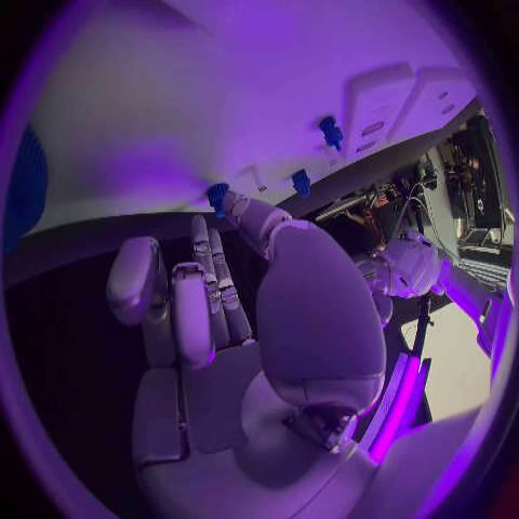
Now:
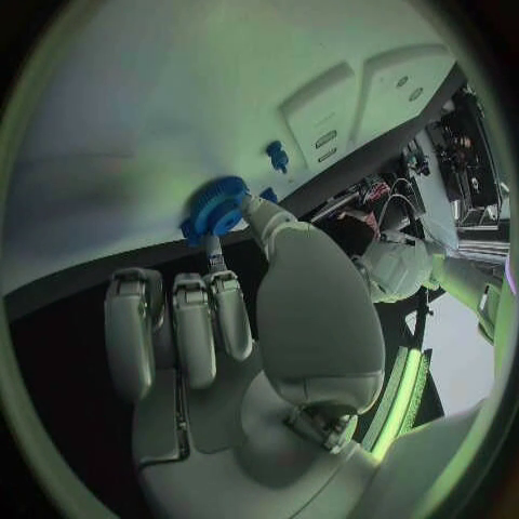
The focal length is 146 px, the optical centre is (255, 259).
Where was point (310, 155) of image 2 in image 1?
[354, 141]
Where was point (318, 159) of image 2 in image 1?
[357, 148]
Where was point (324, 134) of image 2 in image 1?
[374, 123]
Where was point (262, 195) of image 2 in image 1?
[296, 175]
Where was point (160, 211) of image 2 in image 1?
[194, 165]
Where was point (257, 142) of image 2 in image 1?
[317, 111]
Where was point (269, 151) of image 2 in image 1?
[323, 126]
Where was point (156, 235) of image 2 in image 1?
[179, 199]
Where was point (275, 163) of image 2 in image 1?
[328, 139]
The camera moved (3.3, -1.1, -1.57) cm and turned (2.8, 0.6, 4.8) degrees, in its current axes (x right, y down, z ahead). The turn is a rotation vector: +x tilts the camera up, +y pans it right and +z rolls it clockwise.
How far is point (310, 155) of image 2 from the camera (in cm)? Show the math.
Same point in image 1: (354, 141)
Lens distortion: too large to triangulate
Estimated depth ≈ 12.9 cm
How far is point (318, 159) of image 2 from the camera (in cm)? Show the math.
Same point in image 1: (357, 148)
Lens distortion: too large to triangulate
Estimated depth ≈ 14.4 cm
